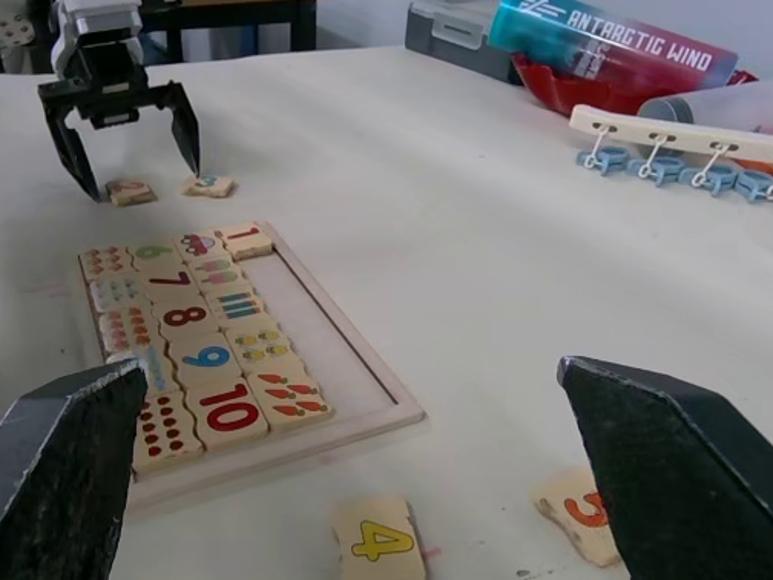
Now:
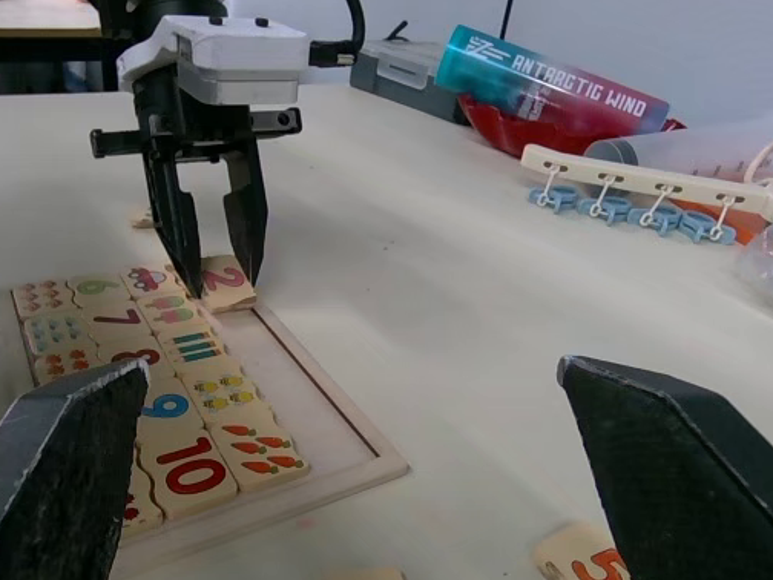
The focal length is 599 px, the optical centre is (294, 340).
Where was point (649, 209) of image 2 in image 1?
[702, 169]
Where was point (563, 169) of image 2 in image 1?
[612, 130]
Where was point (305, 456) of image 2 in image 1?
[330, 402]
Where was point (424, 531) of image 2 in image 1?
[432, 469]
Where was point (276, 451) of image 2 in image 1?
[304, 397]
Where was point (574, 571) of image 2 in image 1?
[566, 507]
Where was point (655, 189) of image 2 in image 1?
[710, 148]
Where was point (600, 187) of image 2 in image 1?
[650, 148]
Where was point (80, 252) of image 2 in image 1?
[139, 220]
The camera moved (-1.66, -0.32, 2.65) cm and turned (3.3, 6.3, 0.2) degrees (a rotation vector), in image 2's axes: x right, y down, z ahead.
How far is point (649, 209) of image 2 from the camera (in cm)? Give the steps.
In image 1: (702, 169)
Lens distortion: too large to triangulate
Estimated depth ≈ 45.7 cm
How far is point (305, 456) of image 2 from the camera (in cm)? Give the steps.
In image 1: (330, 402)
Lens distortion: small
Corrected for the turn = (330, 402) rotated by (-3.3, -6.3, -0.2) degrees = (264, 437)
Parallax in x = 264 − 305 = -41 px
Pixels from centre = 264 − 294 = -30 px
Depth = (focal length × move right − pixels from centre × move ahead) / parallax = (599 × (-1.66) − (-30) × 2.65) / (-41) = (-994.34 − (-79.5)) / (-41) = -914.84 / (-41) = 22.3 cm
